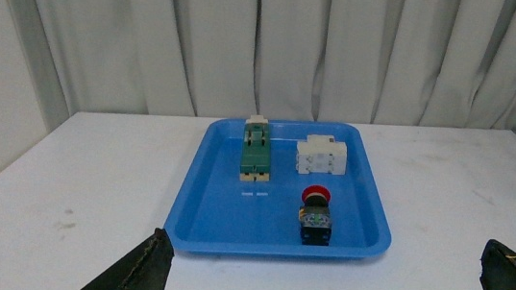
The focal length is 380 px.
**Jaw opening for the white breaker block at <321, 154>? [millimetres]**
75

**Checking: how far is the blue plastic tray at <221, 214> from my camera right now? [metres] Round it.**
0.52

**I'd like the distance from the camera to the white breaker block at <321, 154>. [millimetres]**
590

